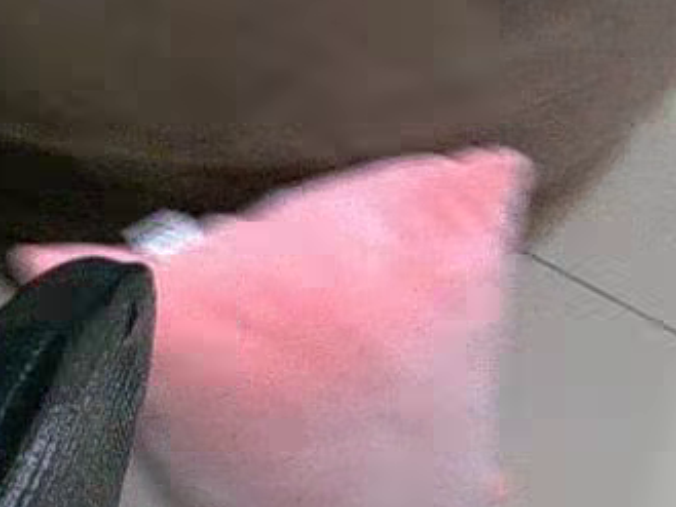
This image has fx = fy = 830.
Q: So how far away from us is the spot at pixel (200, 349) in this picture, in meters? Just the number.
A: 0.444
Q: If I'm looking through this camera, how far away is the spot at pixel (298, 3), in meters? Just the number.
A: 0.472
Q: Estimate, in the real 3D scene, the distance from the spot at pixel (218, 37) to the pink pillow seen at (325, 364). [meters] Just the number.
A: 0.191
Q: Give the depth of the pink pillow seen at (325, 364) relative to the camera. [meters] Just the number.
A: 0.454
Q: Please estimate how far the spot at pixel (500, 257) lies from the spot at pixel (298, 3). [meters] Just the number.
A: 0.186
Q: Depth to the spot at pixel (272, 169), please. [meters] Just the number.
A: 0.476
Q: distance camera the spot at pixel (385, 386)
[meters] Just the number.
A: 0.469
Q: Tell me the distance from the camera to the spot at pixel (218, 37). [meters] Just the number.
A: 0.466
